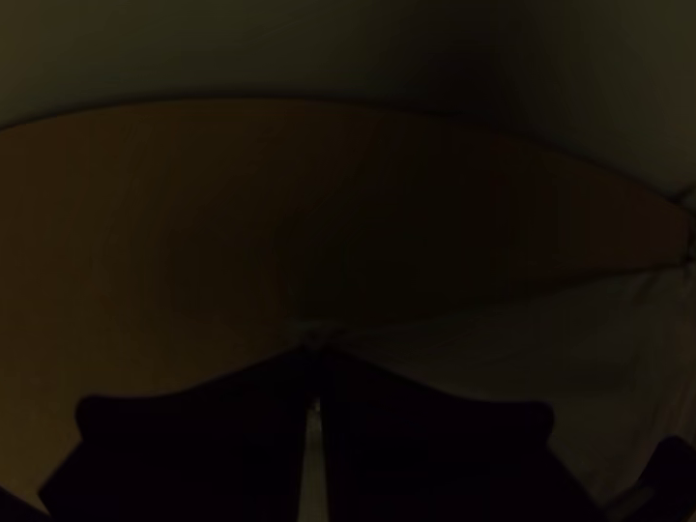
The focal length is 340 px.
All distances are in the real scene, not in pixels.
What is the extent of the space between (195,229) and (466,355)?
0.392ft

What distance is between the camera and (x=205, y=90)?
157 millimetres

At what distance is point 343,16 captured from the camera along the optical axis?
0.13 m

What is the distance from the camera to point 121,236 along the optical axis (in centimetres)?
11.6

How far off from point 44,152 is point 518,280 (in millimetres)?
254

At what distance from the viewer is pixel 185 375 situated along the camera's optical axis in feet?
0.35

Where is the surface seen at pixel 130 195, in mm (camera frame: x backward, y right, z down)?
(-122, -94, -29)

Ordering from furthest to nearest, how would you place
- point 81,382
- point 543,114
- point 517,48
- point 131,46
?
point 543,114, point 517,48, point 131,46, point 81,382

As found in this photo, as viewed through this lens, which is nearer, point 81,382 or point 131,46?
point 81,382

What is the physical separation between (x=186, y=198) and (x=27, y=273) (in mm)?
88

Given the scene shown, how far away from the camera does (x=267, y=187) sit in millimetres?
136

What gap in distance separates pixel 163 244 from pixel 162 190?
0.082ft

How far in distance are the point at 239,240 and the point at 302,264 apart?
1.05 inches

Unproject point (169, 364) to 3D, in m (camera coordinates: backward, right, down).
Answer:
(-0.107, -0.065, 0.039)

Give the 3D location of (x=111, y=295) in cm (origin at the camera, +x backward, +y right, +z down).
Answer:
(-10.8, -9.3, 1.4)

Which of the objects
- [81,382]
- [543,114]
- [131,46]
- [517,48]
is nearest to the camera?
[81,382]

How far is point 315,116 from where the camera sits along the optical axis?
152 millimetres

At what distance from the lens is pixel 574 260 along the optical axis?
0.540 ft

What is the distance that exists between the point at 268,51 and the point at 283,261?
11.4 cm

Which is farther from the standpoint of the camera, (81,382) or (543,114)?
(543,114)

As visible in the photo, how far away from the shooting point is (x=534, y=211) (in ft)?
0.55

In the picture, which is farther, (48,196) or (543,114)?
(543,114)

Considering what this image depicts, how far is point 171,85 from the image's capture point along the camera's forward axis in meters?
0.15
